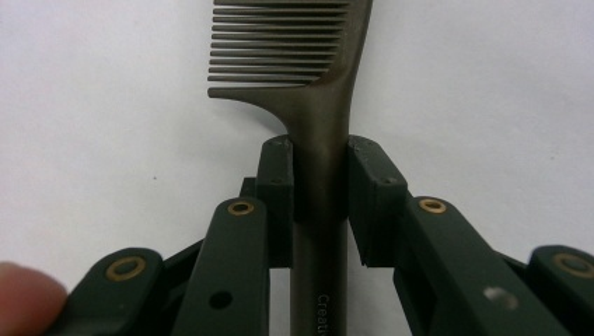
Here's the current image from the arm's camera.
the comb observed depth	3.6 inches
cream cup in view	N
